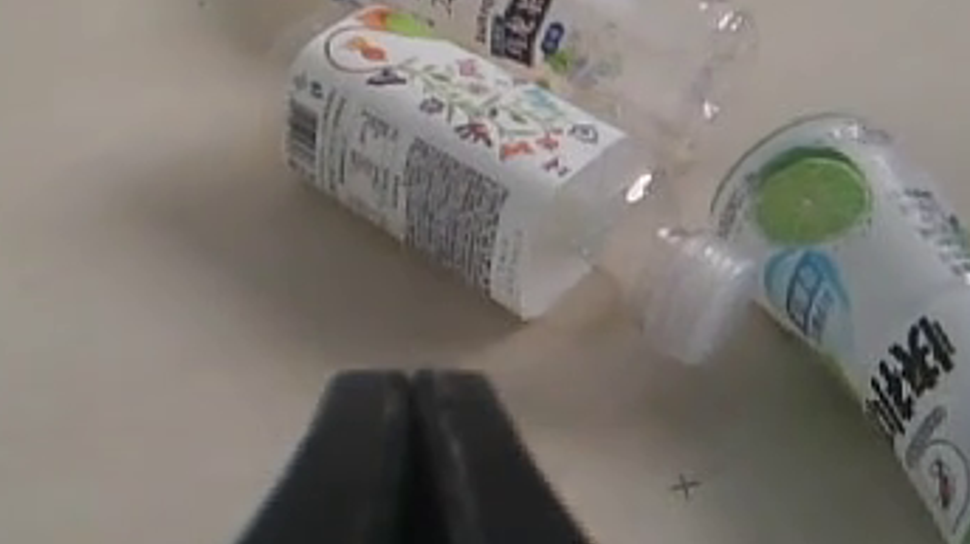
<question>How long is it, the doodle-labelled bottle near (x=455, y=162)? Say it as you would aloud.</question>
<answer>seventeen centimetres</answer>
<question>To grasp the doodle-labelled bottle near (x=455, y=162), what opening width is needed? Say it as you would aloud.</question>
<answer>seven centimetres</answer>
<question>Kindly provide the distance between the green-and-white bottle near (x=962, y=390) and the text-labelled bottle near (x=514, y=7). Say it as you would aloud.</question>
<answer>twenty-two centimetres</answer>
